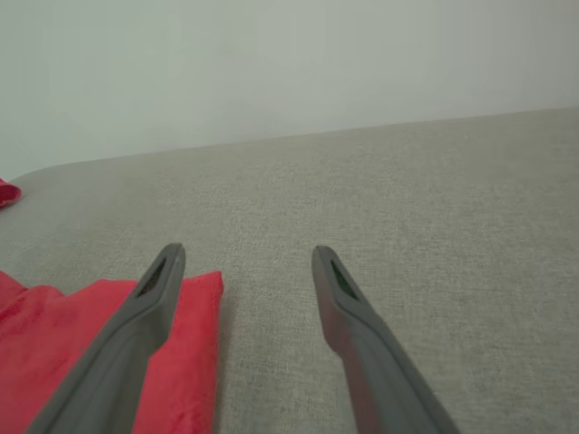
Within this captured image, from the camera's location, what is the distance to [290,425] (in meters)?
0.157

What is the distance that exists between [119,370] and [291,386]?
12.4cm

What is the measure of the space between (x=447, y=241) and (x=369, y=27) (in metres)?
0.404

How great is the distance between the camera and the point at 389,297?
0.199 m

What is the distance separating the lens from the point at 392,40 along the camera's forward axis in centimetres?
50.1

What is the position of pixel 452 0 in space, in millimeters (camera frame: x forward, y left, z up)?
(459, -225, 299)

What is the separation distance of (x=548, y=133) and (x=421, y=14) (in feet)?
0.888

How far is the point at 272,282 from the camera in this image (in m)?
0.219

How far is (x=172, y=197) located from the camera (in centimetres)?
32.6

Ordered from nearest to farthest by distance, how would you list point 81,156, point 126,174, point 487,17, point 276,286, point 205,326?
point 205,326, point 276,286, point 126,174, point 487,17, point 81,156

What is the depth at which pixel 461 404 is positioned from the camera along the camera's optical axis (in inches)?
6.04

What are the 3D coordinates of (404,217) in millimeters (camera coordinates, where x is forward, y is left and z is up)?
(247, -82, 0)

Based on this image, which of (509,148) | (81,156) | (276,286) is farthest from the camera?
(81,156)

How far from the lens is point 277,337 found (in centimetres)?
19.0

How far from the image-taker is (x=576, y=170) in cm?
26.4

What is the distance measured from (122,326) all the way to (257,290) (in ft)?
0.481

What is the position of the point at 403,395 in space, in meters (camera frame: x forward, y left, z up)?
(0.064, -0.021, -0.033)

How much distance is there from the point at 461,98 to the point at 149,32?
0.536 metres

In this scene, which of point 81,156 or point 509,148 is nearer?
point 509,148

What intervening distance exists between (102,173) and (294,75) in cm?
34.9

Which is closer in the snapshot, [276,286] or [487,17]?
[276,286]

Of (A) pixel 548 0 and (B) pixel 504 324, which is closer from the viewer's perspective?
(B) pixel 504 324

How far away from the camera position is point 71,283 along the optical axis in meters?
0.251
